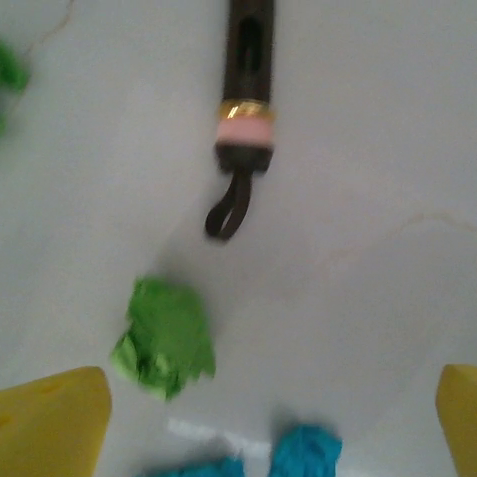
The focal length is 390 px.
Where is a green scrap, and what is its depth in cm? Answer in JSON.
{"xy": [166, 336], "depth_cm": 17.9}
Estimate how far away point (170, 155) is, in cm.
20.5
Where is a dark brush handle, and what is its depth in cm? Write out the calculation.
Position in the image: (244, 90)
Opposite edges: (219, 117), (272, 123)
Span in pixels = √((272 − 219)² + (123 − 117)²) = 53 px
Actual span ≈ 2.5 cm
Depth = focal length × actual span / span in pixels = 390 × 2.5 / 53 = 18.4 cm
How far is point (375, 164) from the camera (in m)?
0.214
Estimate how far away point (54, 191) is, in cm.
20.2
